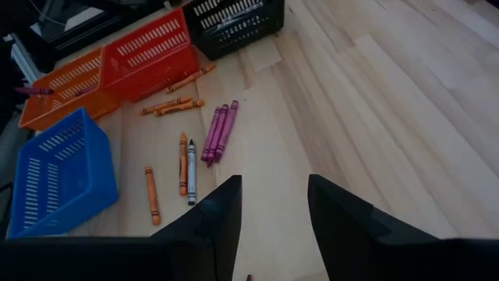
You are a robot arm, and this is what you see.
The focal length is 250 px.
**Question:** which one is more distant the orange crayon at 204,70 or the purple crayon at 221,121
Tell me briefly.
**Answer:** It would be the orange crayon.

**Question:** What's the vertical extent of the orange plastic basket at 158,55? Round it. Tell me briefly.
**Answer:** I'd say 5 centimeters.

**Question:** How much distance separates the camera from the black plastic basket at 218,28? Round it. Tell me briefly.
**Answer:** The camera is 44 centimeters from the black plastic basket at 218,28.

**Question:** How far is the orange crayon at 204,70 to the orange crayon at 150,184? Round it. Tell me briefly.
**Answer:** 19 centimeters

